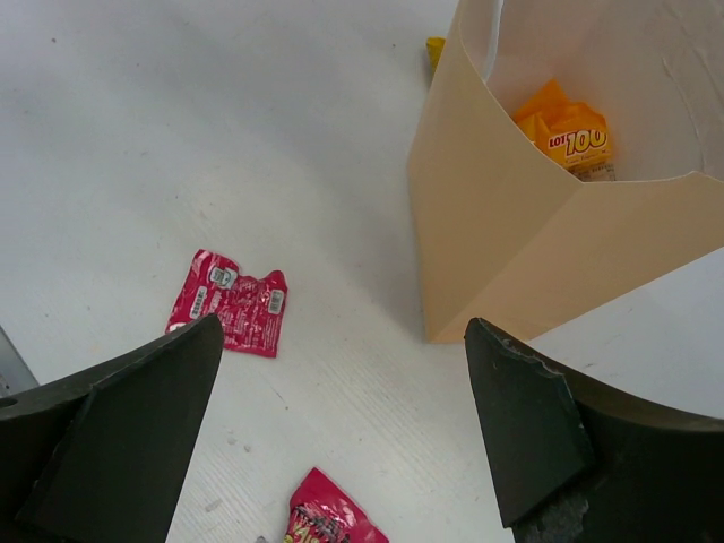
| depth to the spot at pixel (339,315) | 43.7 centimetres |
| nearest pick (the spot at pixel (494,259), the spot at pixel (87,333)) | the spot at pixel (494,259) |
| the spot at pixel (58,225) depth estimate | 44.6 centimetres |
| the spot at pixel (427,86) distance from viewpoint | 54.3 centimetres |
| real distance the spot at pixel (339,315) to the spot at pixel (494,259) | 20.1 centimetres |
